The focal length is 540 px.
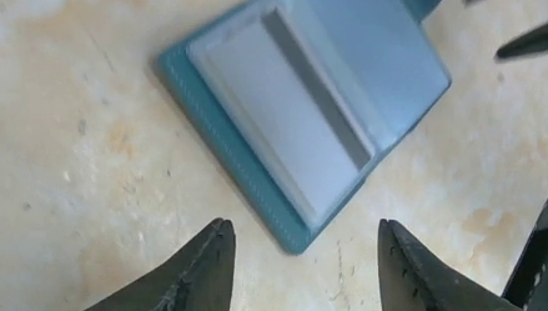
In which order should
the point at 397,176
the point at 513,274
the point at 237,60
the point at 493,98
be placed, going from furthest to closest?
the point at 493,98 → the point at 513,274 → the point at 397,176 → the point at 237,60

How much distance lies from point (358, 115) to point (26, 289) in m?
0.16

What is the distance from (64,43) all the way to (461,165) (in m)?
0.23

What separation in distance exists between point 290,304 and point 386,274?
0.365 ft

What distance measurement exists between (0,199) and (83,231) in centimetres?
2.9

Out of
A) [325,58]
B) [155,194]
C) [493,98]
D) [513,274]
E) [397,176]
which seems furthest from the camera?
[493,98]

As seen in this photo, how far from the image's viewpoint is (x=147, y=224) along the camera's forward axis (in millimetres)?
209

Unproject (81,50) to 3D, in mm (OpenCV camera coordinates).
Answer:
(-72, -40, 209)

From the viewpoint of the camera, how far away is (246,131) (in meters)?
0.23

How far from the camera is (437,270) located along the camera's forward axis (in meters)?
0.10

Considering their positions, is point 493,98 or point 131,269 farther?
point 493,98

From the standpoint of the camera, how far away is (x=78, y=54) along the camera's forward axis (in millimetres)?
207

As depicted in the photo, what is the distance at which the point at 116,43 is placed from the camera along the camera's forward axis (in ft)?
0.71

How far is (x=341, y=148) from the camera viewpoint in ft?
0.84

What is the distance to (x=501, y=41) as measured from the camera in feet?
1.21

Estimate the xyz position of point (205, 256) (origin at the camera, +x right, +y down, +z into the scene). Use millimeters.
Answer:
(-14, 21, 114)

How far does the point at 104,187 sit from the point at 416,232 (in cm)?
16.5

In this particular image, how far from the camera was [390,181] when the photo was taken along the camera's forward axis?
28.3cm

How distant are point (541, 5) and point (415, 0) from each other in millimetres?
157

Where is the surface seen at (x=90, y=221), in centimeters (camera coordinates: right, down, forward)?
(-6.6, 2.4, 19.8)

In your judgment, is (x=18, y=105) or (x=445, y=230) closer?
(x=18, y=105)

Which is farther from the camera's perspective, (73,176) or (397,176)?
(397,176)

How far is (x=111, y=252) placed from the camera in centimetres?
19.9
